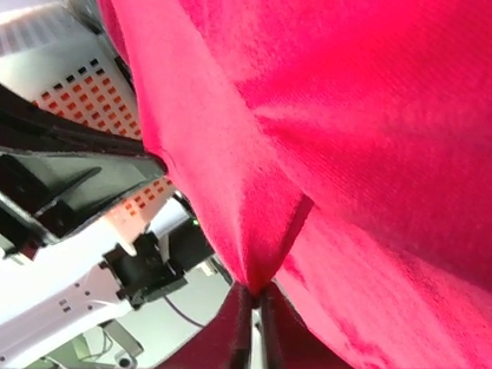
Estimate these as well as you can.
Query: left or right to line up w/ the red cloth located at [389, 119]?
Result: Should be right.
